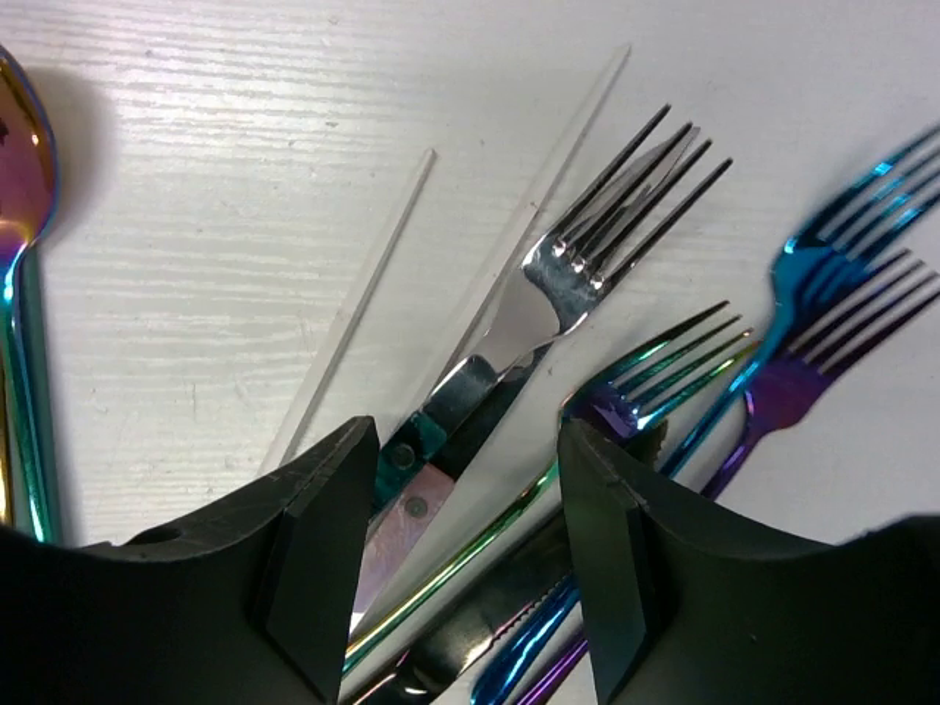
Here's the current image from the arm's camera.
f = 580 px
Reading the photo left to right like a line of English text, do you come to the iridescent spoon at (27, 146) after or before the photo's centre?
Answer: before
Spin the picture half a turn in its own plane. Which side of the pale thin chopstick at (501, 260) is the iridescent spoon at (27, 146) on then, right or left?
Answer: right
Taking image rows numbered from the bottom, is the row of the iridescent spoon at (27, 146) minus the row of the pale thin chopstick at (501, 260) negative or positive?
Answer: positive
